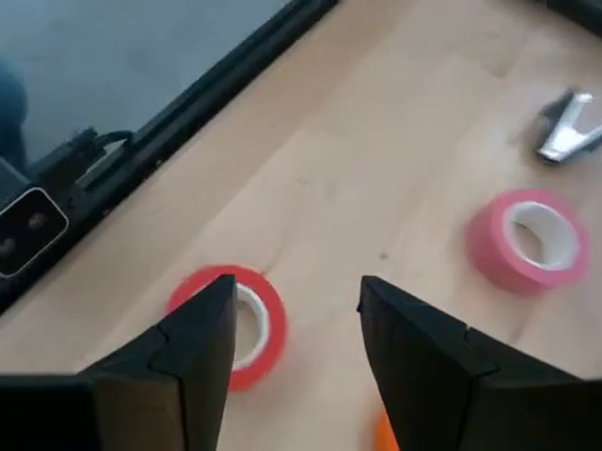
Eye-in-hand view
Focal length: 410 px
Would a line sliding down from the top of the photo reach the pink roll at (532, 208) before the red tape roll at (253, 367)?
yes

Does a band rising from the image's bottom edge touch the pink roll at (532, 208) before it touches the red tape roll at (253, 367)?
no

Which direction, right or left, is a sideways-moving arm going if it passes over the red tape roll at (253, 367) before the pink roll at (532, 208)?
right

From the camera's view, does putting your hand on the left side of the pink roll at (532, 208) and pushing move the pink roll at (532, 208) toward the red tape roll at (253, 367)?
no

